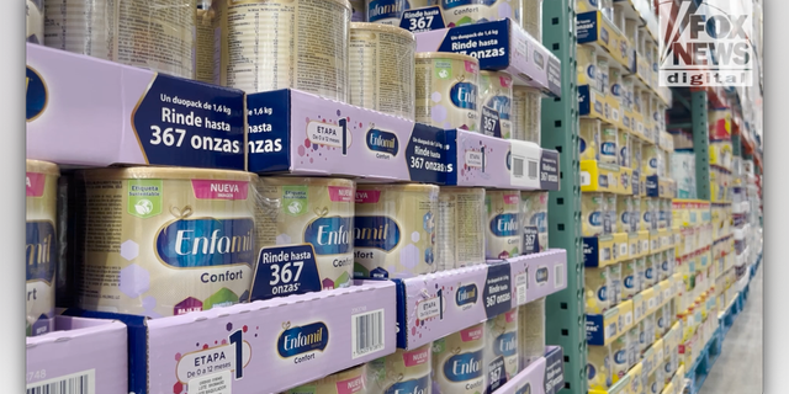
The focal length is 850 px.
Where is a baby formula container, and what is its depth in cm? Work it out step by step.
Location: (164, 239)
Edge pixels: (78, 245), (254, 233)
Size in the image = √((254 − 78)² + (245 − 233)²) = 176 px
Physical size ≈ 15.5 cm
Depth = focal length × physical size / size in the image = 850 × 15.5 / 176 = 74.9 cm
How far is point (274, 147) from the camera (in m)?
0.825
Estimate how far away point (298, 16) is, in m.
0.869
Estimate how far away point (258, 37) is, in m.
0.863
